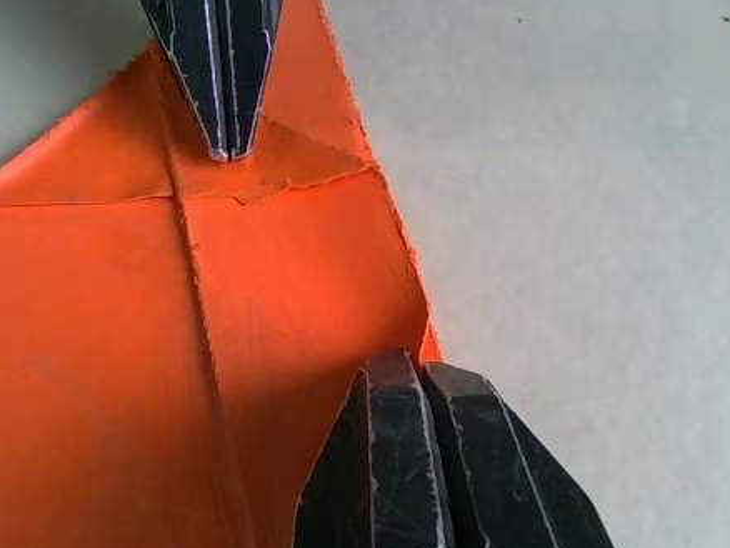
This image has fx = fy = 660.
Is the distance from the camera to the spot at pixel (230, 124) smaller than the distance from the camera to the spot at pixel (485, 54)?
Yep.
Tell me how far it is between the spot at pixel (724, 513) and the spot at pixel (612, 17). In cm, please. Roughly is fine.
12
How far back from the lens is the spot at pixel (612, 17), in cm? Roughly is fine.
16
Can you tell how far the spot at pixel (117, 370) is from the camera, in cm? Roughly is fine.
10
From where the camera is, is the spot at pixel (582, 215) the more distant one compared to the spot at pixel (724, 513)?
Yep.
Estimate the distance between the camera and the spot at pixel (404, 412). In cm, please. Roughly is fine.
7
